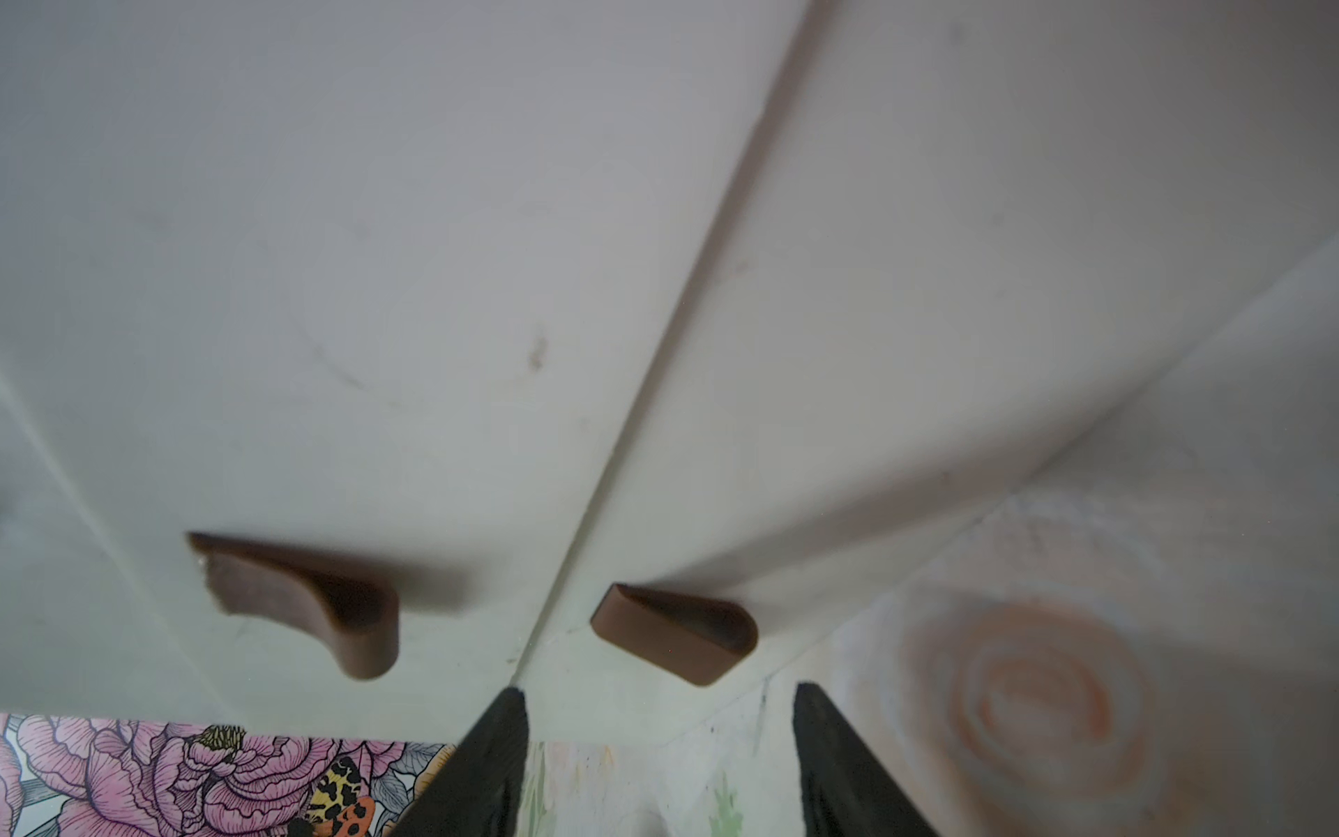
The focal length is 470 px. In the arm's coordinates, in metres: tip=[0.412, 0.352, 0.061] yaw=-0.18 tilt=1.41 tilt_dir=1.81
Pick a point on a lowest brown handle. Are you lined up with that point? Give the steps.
Lowest brown handle: at (674, 640)
Going straight down, the gripper lands at: (660, 704)
Offset right in the picture ≈ -0.003 m
Offset up in the picture ≈ 0.013 m
Picture right, in the arm's axes = (cos(yaw), sin(yaw)) = (cos(-0.18), sin(-0.18)) = (0.984, -0.179)
Picture up, in the arm's axes = (-sin(yaw), cos(yaw)) = (0.179, 0.984)
Move = offset right × picture right + offset up × picture up = -0.003 × (0.984, -0.179) + 0.013 × (0.179, 0.984) = (-0.001, 0.013) m
Target = tip + move = (0.412, 0.352) + (-0.001, 0.013) = (0.411, 0.365) m
Distance to move = √((-0.001)² + 0.013²) = 0.013 m
Lined up (within 0.02 m)? 0.013 < 0.02, so yes
